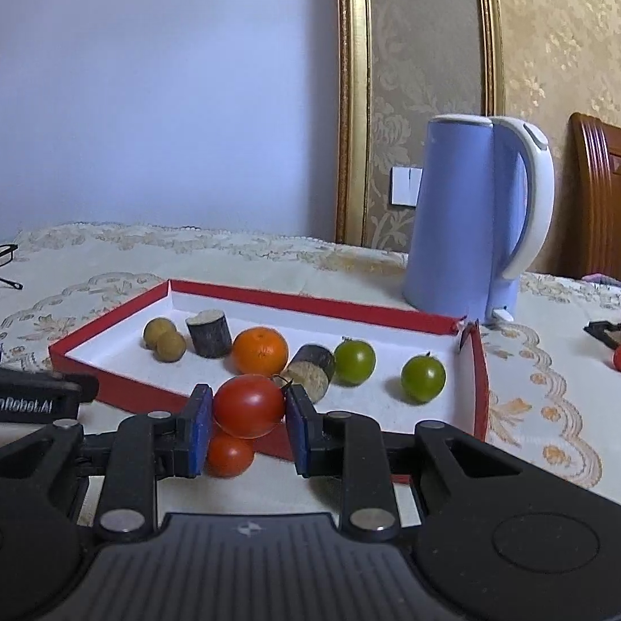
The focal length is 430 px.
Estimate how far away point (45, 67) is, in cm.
110.3
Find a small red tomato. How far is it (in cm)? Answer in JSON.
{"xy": [248, 405], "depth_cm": 13.0}
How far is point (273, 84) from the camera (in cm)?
101.0
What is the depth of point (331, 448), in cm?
9.3
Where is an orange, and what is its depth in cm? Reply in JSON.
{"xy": [260, 349], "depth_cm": 32.8}
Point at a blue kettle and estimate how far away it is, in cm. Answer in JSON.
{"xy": [485, 195], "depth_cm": 39.7}
